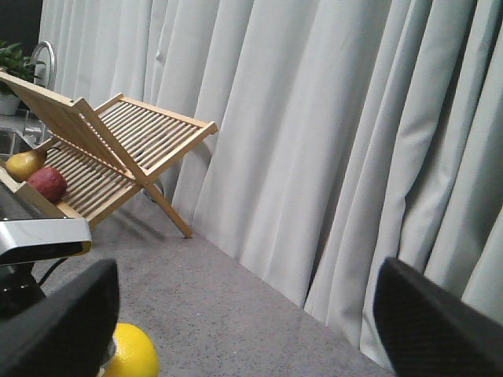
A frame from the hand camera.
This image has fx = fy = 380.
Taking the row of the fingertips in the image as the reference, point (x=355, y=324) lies below it.
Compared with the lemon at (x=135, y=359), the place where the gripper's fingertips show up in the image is higher.
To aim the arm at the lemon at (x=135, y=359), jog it 0.108 m to the left and 0.211 m down.
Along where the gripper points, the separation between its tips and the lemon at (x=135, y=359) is 0.182 m.
